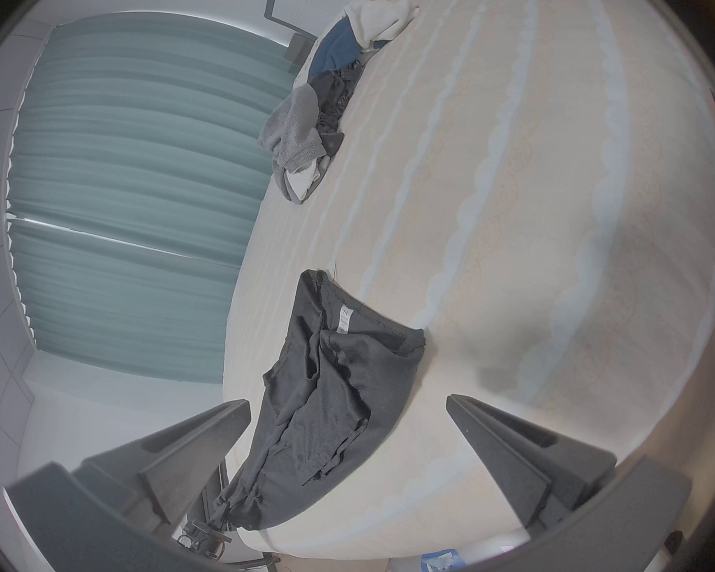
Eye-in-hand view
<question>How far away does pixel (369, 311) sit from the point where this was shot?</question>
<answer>18.6 cm from the camera.</answer>
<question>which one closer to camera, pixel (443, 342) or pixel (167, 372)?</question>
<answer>Pixel (443, 342) sits closer.</answer>
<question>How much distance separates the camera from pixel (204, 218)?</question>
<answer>Pixel (204, 218) sits about 131.1 cm away.</answer>
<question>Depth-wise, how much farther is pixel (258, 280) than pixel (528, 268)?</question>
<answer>Approximately 54.8 cm.</answer>
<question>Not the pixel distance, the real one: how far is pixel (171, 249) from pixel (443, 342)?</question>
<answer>Looks like 190.8 cm.</answer>
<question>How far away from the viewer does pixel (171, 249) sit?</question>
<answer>128.2 cm from the camera.</answer>
